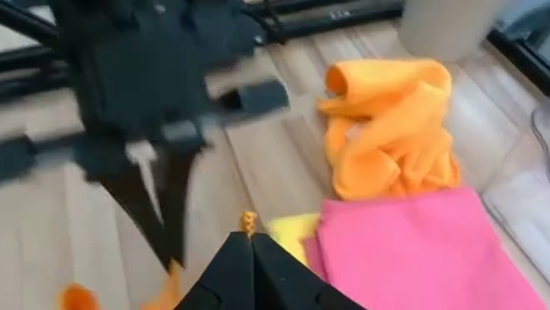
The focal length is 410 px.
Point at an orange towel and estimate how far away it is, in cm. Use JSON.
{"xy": [389, 140], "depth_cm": 39.5}
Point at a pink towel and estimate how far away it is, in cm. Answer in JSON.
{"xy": [417, 262], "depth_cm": 33.9}
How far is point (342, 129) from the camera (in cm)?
43.3
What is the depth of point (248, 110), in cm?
24.4
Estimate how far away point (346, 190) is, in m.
0.399
